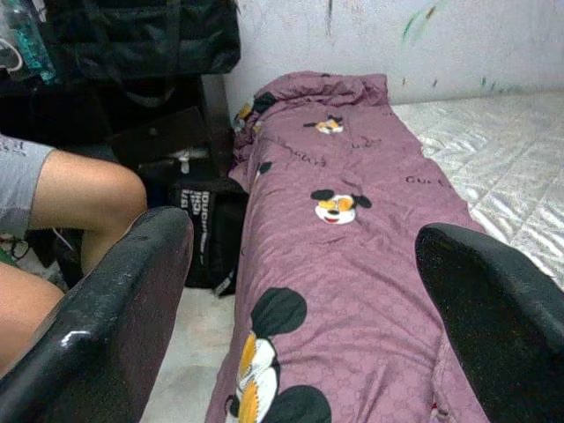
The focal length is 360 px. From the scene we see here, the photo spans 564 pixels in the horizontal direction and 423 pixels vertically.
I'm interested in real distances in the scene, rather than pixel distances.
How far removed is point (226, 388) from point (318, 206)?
1.592ft

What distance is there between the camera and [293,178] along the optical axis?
89.1 cm

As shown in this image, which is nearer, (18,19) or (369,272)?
(369,272)

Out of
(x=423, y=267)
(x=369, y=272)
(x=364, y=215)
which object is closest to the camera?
(x=423, y=267)

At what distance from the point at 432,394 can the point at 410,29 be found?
124.7 centimetres

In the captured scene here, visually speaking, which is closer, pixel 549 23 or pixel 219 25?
pixel 219 25

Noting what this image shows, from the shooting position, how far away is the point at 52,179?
64.3 cm

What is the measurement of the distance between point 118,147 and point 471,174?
972 millimetres

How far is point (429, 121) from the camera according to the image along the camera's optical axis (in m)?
1.21

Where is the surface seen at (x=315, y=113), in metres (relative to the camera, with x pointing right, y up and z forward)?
(0.111, 0.335, 1.238)

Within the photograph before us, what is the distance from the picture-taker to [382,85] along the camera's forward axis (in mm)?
1254

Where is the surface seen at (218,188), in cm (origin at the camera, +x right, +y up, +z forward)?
(-19.6, 6.7, 108.6)

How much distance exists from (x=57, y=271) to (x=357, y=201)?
1.04 m

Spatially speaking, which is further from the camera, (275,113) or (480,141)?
(275,113)

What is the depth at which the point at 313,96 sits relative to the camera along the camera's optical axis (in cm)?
129.0

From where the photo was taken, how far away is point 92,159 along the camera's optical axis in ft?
2.31

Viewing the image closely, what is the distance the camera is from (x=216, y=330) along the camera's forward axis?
103.9 cm

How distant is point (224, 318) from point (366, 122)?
0.75 m

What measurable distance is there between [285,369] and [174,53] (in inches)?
30.59

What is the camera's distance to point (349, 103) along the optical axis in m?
1.28

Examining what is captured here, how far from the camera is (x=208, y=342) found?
3.304ft

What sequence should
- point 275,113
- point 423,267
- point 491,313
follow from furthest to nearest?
point 275,113 > point 423,267 > point 491,313

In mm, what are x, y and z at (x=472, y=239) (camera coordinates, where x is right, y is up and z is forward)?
(43, -7, 80)
